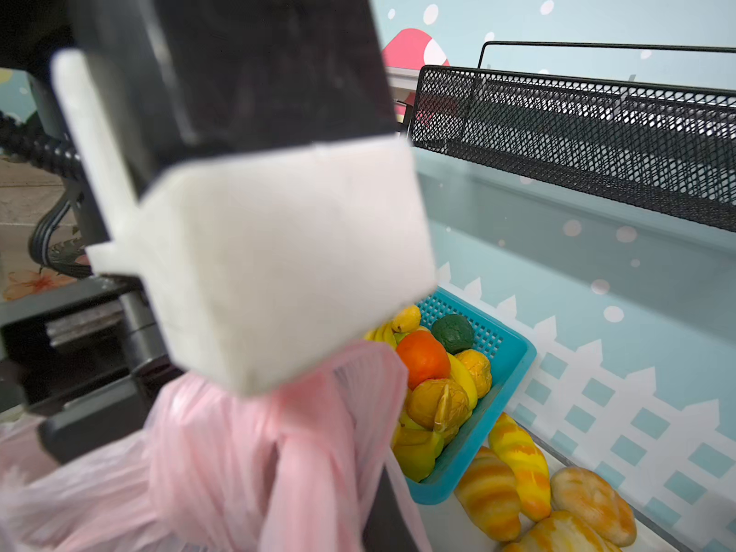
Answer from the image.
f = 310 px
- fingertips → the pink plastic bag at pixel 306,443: 43 mm
